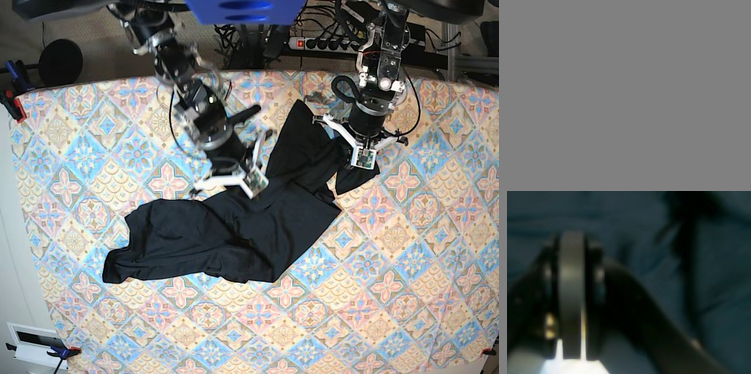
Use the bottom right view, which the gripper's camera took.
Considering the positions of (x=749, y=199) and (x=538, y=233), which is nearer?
(x=538, y=233)

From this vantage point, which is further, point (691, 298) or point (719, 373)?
point (691, 298)

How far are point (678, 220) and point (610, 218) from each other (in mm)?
71

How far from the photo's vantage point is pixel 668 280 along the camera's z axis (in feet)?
0.879

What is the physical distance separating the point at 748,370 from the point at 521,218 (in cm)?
23.0

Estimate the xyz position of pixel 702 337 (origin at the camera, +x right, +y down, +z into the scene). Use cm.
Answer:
(6.0, 4.6, 26.6)

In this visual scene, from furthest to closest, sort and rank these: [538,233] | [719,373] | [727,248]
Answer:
[727,248] > [538,233] > [719,373]

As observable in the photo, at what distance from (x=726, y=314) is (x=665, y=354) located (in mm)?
229

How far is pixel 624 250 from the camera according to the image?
0.250 metres

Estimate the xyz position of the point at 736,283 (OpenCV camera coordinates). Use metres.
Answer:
(0.096, 0.001, 0.294)

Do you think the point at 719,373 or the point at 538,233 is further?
the point at 538,233

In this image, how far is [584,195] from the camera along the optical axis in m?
0.246

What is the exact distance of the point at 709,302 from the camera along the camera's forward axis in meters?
0.276

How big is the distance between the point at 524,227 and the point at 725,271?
0.186 metres

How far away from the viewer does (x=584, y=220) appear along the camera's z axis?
241mm

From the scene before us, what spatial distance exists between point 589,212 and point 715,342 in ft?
0.501

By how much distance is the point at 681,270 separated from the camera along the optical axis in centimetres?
27.6

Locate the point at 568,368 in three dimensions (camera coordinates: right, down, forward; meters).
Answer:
(-0.042, 0.059, 0.203)

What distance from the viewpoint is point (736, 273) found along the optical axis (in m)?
0.298

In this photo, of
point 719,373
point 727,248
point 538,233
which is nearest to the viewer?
point 719,373

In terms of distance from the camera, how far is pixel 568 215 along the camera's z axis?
23.4 cm

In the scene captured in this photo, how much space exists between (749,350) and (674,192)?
15.9cm

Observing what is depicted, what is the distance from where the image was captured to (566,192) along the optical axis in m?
0.239
